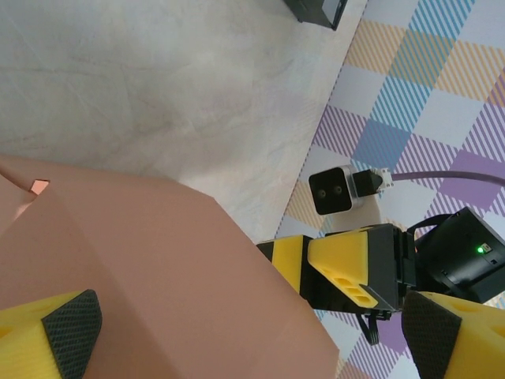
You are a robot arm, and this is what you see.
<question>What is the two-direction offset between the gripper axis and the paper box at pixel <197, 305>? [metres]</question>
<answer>Left by 0.021 m, down by 0.024 m</answer>
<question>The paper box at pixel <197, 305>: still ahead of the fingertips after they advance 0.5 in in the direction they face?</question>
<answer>Yes</answer>
